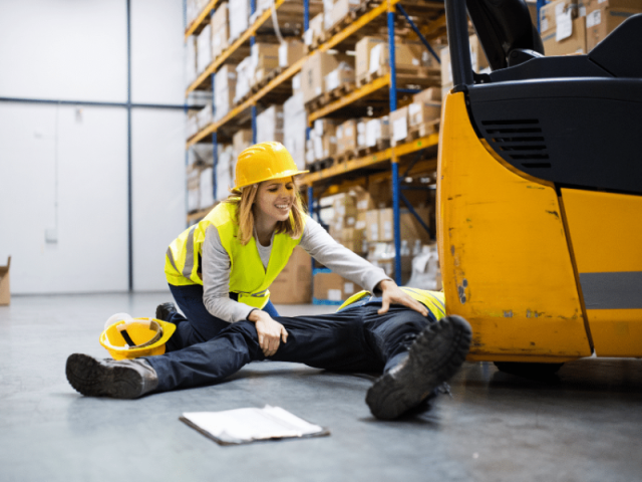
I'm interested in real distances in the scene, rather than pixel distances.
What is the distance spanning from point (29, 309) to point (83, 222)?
5705 millimetres

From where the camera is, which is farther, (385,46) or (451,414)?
(385,46)

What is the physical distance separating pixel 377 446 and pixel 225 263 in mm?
1356

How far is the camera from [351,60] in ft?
24.9

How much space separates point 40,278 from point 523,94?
1275 centimetres

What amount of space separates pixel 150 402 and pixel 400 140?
456 centimetres

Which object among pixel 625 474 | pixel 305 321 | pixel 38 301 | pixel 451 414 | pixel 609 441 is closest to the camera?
pixel 625 474

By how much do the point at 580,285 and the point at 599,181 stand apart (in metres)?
0.33

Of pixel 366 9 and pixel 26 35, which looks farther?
pixel 26 35

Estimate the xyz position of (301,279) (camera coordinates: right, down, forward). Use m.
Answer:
(-0.25, 0.49, 8.25)

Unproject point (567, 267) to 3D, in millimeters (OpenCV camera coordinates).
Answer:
(784, 85, 2068)

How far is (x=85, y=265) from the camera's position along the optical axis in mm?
13438

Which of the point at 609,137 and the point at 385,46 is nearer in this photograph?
the point at 609,137

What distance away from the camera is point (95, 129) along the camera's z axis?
539 inches

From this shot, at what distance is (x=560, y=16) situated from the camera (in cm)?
436

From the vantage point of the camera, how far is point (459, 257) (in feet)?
7.18

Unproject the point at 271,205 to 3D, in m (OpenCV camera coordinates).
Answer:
(-0.22, -0.16, 2.84)

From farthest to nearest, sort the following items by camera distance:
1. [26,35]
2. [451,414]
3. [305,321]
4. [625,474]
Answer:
[26,35], [305,321], [451,414], [625,474]

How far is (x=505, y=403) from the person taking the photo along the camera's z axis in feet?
7.14

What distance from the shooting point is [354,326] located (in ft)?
9.00

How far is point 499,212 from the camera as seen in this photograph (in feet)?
7.00

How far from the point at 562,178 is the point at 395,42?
492cm

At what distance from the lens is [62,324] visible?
18.8ft
